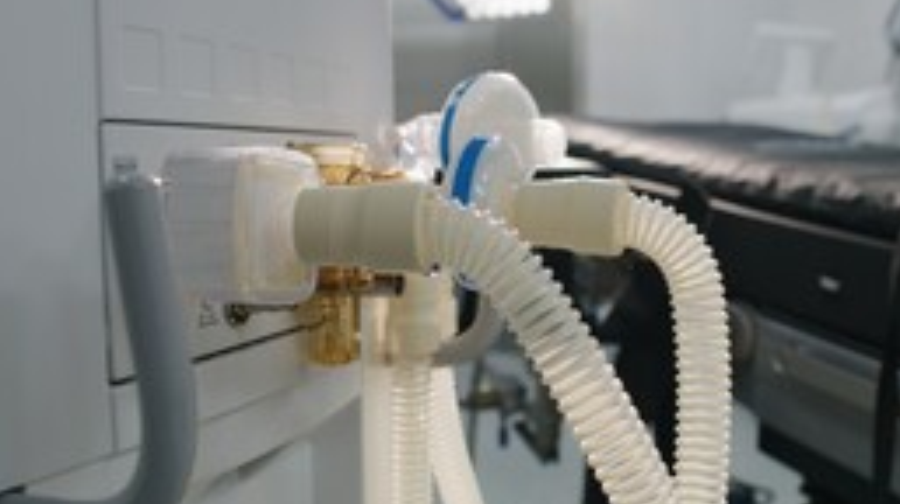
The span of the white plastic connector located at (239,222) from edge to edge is 0.071 m.
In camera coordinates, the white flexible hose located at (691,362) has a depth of 0.577 m.
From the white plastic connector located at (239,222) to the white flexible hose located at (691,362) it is 0.255 m.
